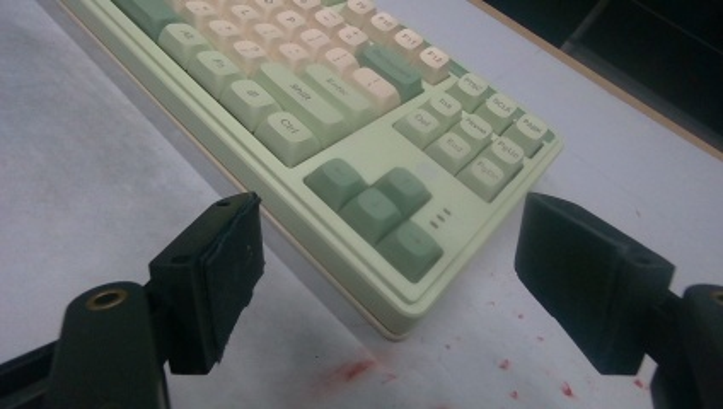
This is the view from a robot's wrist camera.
- the surface at (57, 128) observed depth: 15.1 cm
- lens-to-surface at (125, 220) distance: 13.6 cm
- nearer of the surface at (75, 186) and the surface at (432, 132): the surface at (75, 186)
